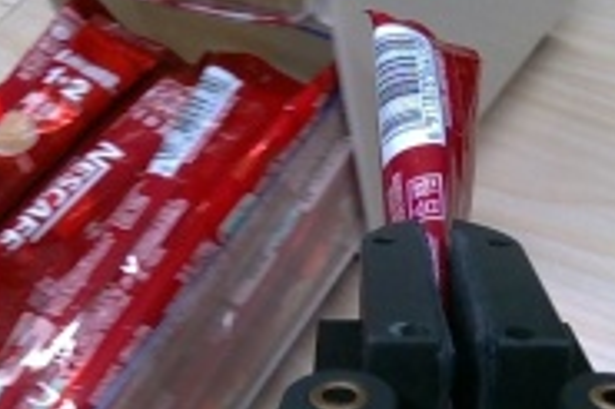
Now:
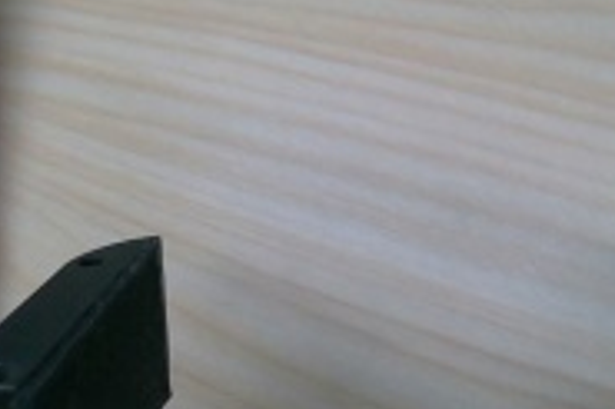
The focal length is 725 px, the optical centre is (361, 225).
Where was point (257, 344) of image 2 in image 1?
out of view
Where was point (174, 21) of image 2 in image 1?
out of view
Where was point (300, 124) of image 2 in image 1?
out of view
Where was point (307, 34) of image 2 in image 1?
out of view
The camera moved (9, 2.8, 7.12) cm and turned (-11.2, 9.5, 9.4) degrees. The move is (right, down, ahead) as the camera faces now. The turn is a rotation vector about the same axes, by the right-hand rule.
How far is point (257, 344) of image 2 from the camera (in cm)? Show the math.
Match in image 1: out of view, so can't triangulate
Depth ≈ 12.5 cm
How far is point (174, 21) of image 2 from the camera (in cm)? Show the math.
Match in image 1: out of view, so can't triangulate
Depth ≈ 15.9 cm
